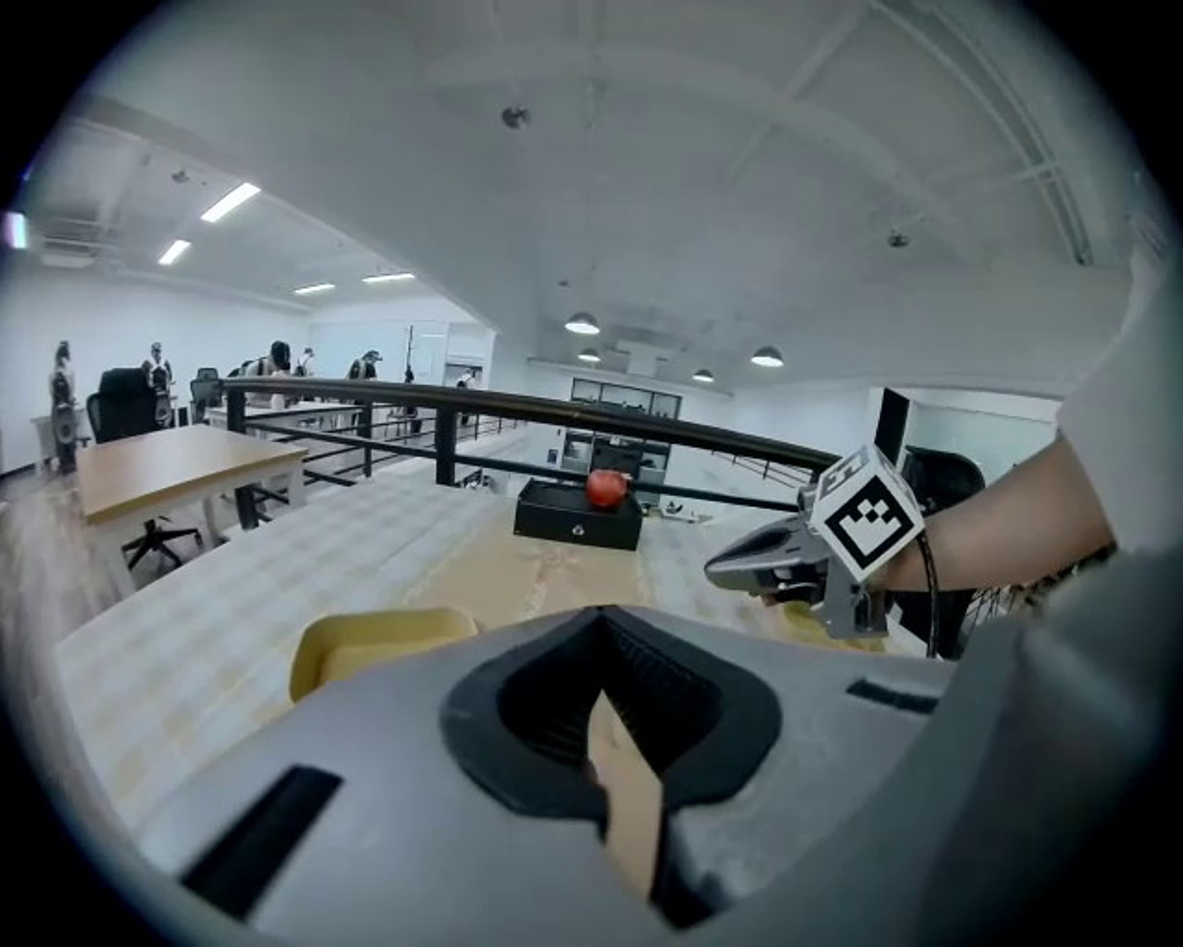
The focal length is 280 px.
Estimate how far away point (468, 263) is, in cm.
284.6
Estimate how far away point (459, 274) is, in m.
2.872
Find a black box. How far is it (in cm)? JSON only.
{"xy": [551, 511], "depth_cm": 51.4}
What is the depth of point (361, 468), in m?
2.303
